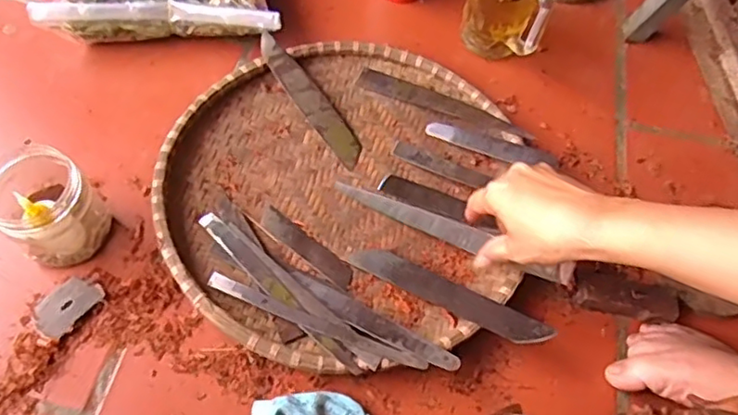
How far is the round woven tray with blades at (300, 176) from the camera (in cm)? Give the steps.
Edges: (154, 166), (504, 166)
Physical size ≈ 32.3 cm
Size in pixels = 504 − 154 = 350 px
Focal length ≈ 610 px
Distance from the camera = focal length × physical size / size in pixels = 610 × 32.3 / 350 = 56.3 cm
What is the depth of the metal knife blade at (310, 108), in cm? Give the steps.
Edges: (260, 34), (357, 161)
Physical size ≈ 15.9 cm
Size in pixels = √((357 − 260)² + (161 − 34)²) = 160 px
Distance from the camera = focal length × physical size / size in pixels = 610 × 15.9 / 160 = 60.6 cm
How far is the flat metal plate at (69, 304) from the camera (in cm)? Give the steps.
Edges: (41, 335), (97, 283)
Physical size ≈ 6.3 cm
Size in pixels = √((97 − 41)² + (335 − 283)²) = 76 px
Distance from the camera = focal length × physical size / size in pixels = 610 × 6.3 / 76 = 50.6 cm
